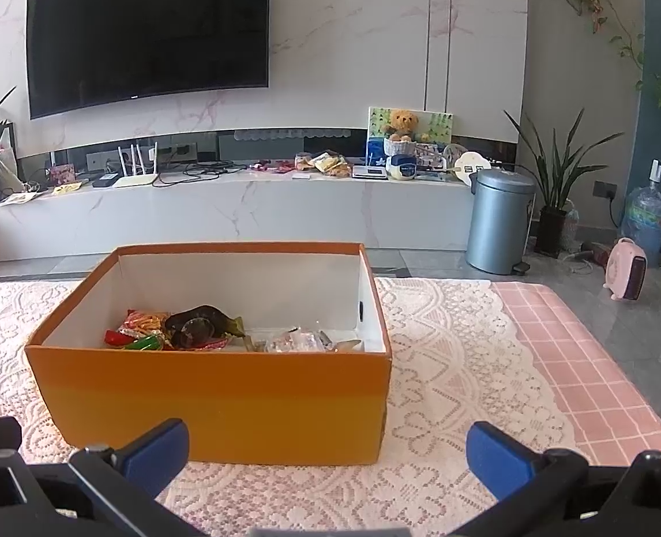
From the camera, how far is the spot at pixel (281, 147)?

196.9 cm.

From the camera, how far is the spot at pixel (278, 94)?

182.8 cm.

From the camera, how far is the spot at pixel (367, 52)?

175.9 cm.

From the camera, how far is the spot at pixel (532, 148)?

194.2 cm.

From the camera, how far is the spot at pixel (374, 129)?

189.3 cm.

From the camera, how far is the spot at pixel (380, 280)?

66.2 cm.

